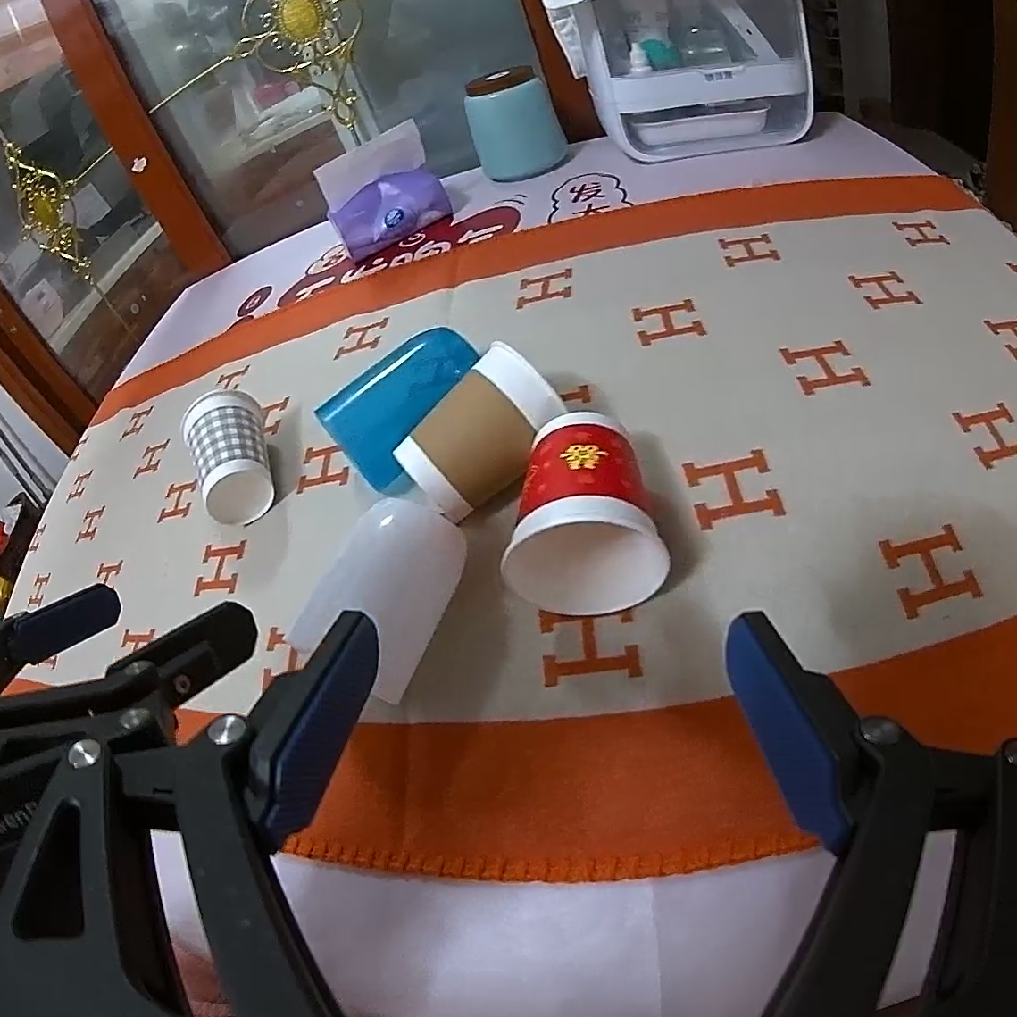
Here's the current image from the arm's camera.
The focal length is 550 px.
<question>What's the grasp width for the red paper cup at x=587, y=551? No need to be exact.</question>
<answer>6 cm.</answer>
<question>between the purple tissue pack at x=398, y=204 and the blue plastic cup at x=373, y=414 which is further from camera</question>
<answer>The purple tissue pack.</answer>
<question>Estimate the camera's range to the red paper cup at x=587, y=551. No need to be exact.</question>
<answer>23 cm.</answer>
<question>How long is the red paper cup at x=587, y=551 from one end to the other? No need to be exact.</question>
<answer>9 cm.</answer>
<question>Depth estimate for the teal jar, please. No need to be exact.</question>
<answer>56 cm.</answer>
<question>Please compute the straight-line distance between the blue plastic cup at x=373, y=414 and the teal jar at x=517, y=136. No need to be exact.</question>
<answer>45 cm.</answer>
